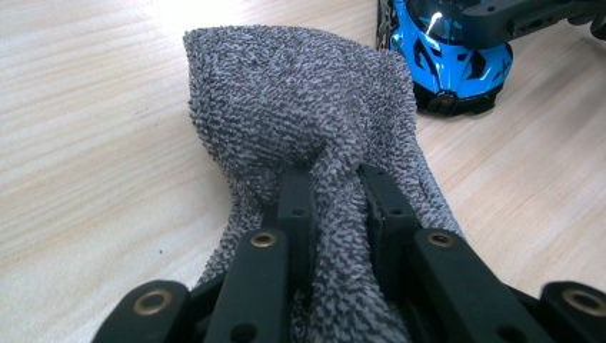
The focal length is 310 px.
The grey terry-cloth towel near (308, 107) lies at a distance from the pale wood-grain table near (87, 143) of about 10.5 cm.
The point at (466, 209) lies at a distance from the point at (482, 142) of about 4.4 cm.
The point at (413, 297) lies at a distance from the point at (229, 30) of about 10.3 cm.
The point at (166, 39) lies at a distance from the point at (2, 109) of about 8.2 cm.
From where the picture was taken, the pale wood-grain table near (87, 143) is about 13.4 cm away.
Measured from the camera, the point at (482, 142) is 16.3 cm away.
Comparing how far the grey terry-cloth towel near (308, 107) and the point at (2, 109) are from the camera, the nearer is the grey terry-cloth towel near (308, 107).
Of the pair the point at (229, 30) and the point at (413, 297), the one farther out is the point at (229, 30).
